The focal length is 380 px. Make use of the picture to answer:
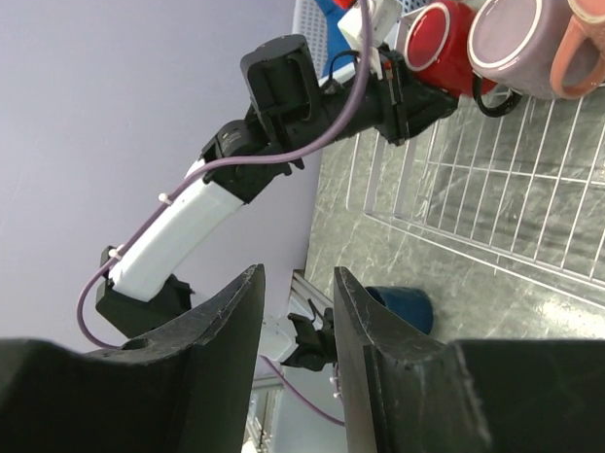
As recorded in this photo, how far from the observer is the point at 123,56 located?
28.82 inches

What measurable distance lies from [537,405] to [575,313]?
1.426 feet

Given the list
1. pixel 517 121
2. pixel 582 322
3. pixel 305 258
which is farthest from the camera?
pixel 305 258

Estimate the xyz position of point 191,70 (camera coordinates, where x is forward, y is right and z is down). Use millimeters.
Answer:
(786, -229, -321)

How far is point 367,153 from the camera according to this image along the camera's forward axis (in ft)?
2.376

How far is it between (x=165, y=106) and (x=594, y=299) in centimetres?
76.9

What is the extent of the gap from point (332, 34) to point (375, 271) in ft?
1.624

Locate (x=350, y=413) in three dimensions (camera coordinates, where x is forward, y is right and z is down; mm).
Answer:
(93, 12, 46)

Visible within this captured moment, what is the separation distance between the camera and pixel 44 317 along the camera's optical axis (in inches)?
30.27

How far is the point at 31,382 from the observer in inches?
1.36

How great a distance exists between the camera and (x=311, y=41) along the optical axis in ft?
2.666

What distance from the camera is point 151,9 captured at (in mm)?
734

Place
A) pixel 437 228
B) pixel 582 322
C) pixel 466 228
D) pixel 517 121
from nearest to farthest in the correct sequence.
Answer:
pixel 582 322, pixel 517 121, pixel 466 228, pixel 437 228

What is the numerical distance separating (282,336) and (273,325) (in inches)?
0.93

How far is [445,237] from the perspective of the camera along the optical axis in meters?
0.534

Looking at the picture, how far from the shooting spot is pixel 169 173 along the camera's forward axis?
812 mm

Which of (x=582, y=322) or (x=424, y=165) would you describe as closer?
(x=582, y=322)

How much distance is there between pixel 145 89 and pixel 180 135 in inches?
4.25

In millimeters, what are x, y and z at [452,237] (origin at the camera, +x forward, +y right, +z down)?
(509, 202, 15)

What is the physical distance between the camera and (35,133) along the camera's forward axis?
701 mm

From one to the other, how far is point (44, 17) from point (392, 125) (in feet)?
2.169

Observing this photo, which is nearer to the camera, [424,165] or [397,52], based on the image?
[397,52]

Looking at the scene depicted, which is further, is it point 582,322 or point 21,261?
point 21,261
